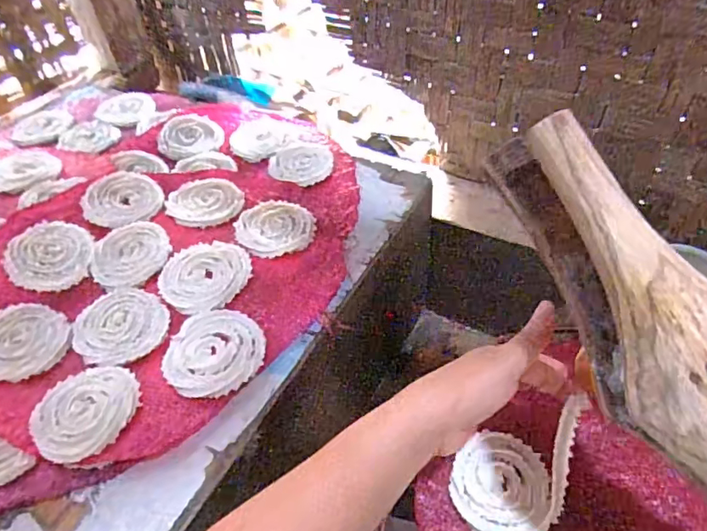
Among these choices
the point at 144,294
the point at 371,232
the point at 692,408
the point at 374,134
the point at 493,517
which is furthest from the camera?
the point at 374,134

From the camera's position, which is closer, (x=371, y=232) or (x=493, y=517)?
(x=493, y=517)

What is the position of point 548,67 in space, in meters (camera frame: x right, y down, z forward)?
(0.240, -0.243, 0.650)

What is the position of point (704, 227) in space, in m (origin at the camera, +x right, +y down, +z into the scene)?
(0.451, -0.049, 0.680)

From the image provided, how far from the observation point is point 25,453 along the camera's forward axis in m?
0.40

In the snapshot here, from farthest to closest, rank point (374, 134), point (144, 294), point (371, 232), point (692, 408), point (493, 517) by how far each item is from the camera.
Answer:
point (374, 134) → point (371, 232) → point (144, 294) → point (493, 517) → point (692, 408)

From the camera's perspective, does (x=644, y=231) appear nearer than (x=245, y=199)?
Yes

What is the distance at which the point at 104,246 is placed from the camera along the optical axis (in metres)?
0.53

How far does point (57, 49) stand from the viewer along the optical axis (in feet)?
3.21

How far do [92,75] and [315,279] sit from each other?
2.659 feet

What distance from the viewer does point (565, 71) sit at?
63.9 centimetres

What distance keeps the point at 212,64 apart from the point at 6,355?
727 mm

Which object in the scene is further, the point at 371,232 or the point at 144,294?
the point at 371,232

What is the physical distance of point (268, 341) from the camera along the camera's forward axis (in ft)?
1.49

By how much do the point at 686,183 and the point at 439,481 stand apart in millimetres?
501

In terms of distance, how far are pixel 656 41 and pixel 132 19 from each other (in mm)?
865

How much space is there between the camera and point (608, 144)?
66.8 cm

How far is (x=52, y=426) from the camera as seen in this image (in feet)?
1.31

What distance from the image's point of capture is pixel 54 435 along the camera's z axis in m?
0.39

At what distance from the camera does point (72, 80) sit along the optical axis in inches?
39.81

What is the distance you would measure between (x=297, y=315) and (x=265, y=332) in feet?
0.11

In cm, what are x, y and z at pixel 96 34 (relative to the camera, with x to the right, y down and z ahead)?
(-47.0, -42.2, 96.6)

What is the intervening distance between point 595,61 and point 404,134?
0.37 meters
